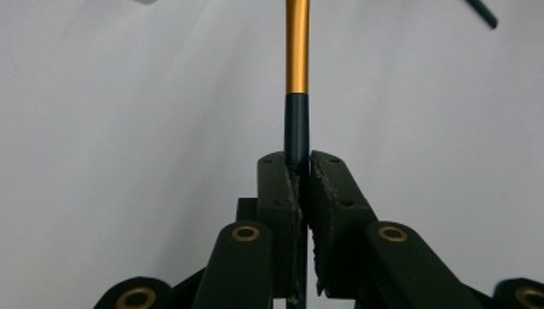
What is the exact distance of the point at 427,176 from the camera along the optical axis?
0.209 metres

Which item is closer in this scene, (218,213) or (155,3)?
(218,213)

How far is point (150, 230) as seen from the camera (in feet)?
0.656

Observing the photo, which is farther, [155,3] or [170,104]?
[155,3]

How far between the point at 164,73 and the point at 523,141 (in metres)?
0.241

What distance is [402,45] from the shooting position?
23.7 centimetres

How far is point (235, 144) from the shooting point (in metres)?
0.216

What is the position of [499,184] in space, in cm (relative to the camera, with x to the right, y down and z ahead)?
(14.1, 1.9, 20.7)

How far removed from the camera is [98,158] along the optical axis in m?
0.214

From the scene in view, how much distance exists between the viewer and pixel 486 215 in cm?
20.1

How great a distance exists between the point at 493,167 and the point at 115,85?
254mm

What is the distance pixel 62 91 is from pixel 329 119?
18.4 centimetres

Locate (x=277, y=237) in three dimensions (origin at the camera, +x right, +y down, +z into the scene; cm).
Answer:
(0.1, 1.9, 7.5)

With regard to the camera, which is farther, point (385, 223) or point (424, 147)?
point (424, 147)

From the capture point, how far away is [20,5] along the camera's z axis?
0.817 ft

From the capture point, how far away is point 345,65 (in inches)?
9.13

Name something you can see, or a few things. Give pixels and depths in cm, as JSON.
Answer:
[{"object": "brush", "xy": [297, 90], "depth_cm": 9.0}]

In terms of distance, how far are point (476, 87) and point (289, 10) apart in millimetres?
192
